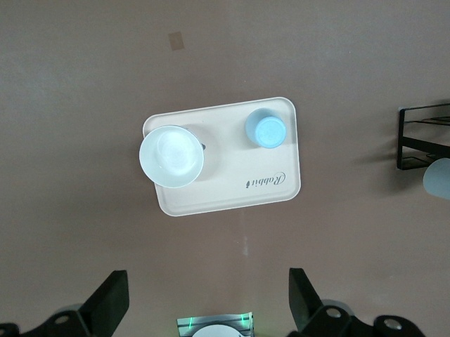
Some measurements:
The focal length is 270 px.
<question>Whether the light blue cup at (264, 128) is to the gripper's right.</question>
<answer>yes</answer>
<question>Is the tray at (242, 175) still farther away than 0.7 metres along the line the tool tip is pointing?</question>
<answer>no</answer>
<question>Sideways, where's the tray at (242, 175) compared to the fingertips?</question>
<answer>right 0.043 metres</answer>
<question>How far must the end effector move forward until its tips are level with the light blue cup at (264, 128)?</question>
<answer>0.313 metres</answer>
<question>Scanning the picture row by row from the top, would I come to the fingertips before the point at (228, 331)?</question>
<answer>yes</answer>
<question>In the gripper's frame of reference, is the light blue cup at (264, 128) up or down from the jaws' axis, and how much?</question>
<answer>up 0.110 metres</answer>
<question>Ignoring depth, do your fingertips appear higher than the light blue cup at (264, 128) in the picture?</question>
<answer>no</answer>
